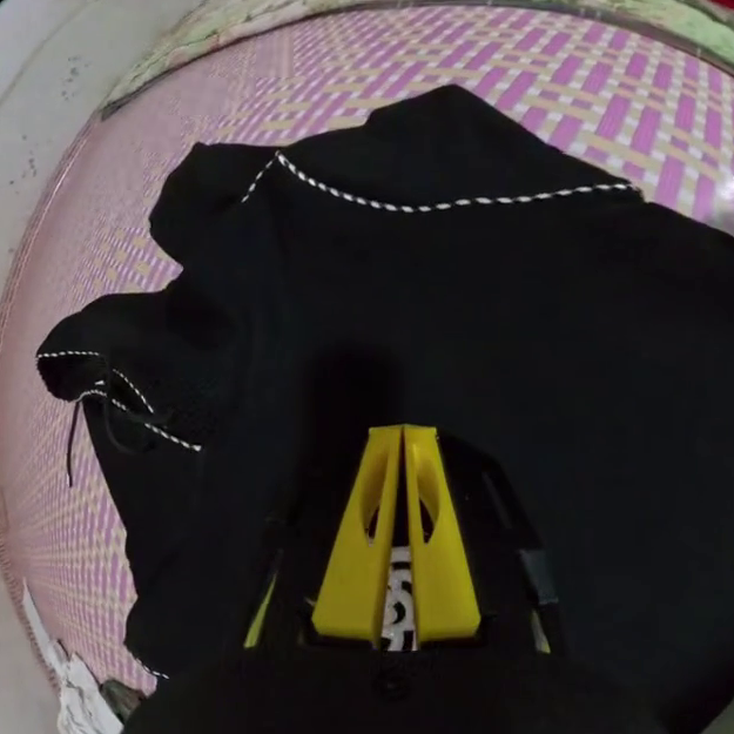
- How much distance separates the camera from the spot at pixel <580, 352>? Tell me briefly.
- Close to 14.0 centimeters.
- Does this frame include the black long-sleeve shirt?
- yes
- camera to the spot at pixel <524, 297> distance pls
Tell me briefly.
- Roughly 15.7 centimeters from the viewpoint.
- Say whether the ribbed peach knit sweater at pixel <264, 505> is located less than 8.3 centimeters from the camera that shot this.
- I can't find the ribbed peach knit sweater in this picture.
